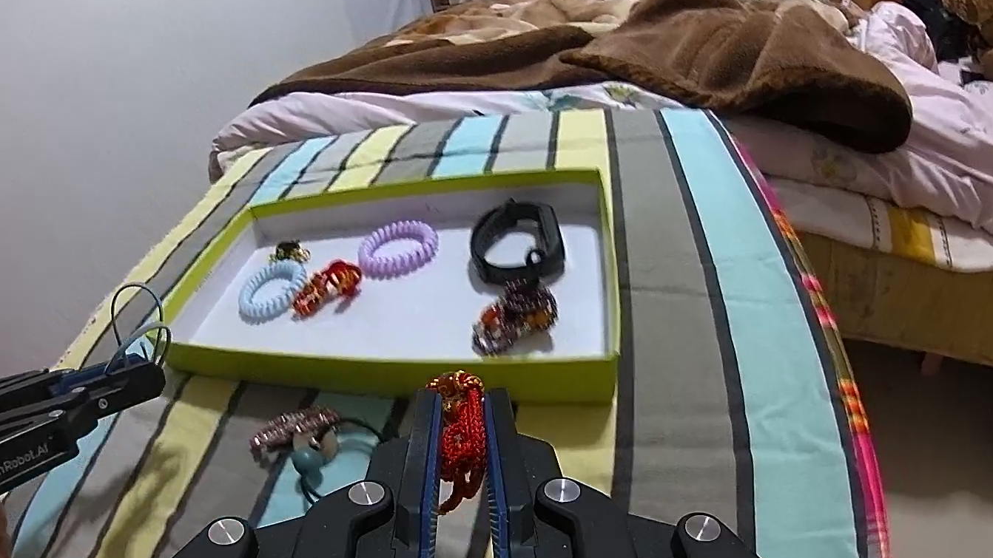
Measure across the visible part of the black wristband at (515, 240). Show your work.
Actual size: about 5.3 cm
Edge pixels: (470, 247), (560, 234)
Apparent size = sqrt((560 - 470)^2 + (247 - 234)^2) = 91 px
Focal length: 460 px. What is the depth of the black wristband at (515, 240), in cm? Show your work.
Distance from the camera = focal length * actual size / apparent size = 460 * 5.3 / 91 = 26.8 cm
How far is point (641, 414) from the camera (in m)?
0.180
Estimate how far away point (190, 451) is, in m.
0.213
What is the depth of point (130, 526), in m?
0.177
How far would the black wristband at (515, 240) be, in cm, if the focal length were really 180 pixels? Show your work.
Distance from the camera = focal length * actual size / apparent size = 180 * 5.3 / 91 = 10.5 cm
